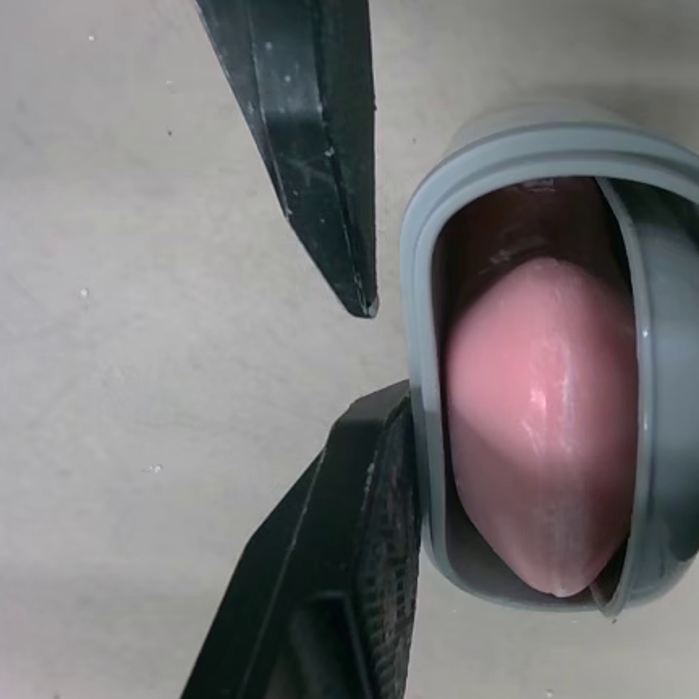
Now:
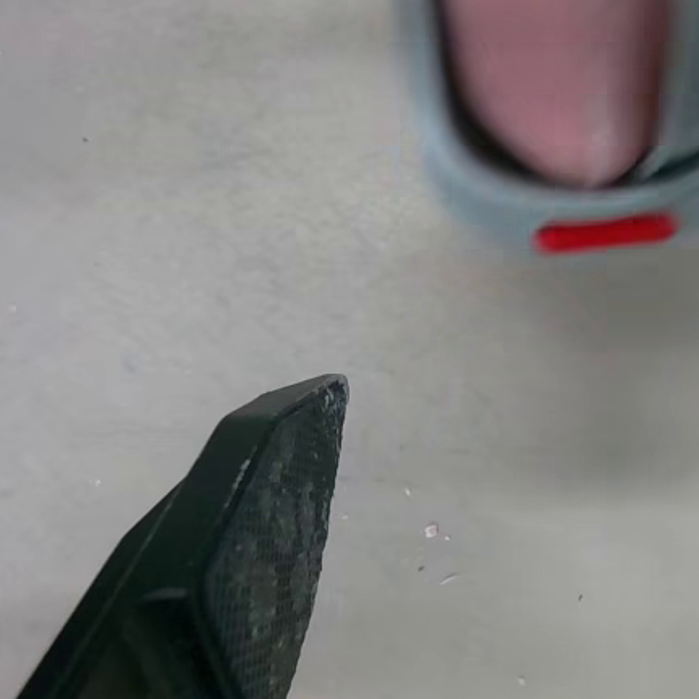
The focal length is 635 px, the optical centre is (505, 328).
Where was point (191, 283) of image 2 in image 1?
[264, 286]
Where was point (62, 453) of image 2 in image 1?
[123, 441]
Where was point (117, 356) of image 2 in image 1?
[184, 351]
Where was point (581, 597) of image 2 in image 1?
hidden
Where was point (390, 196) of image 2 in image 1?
hidden
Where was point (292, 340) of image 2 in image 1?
[358, 349]
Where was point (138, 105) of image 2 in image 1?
[225, 104]
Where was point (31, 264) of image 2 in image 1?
[107, 253]
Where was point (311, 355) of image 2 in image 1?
[376, 365]
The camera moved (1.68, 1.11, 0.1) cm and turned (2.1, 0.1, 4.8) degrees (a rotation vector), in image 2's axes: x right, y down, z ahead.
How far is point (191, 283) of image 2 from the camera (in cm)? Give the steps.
Match in image 1: (264, 286)
Lens distortion: small
Corrected for the turn = (264, 286) rotated by (-2.1, -0.1, -4.8) degrees = (261, 330)
Disparity in x = 261 − 191 = 70 px
Pixels from centre = 261 − 505 = -244 px
Depth = (focal length × move right − pixels from centre × move ahead) / disparity = (635 × 1.68 − (-244) × 0.1) / 70 = (1066.8 − (-24.4)) / 70 = 1091.2 / 70 = 15.6 cm
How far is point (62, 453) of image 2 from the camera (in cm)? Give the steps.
Match in image 1: (123, 441)
Lens distortion: too large to triangulate
Depth ≈ 15.8 cm
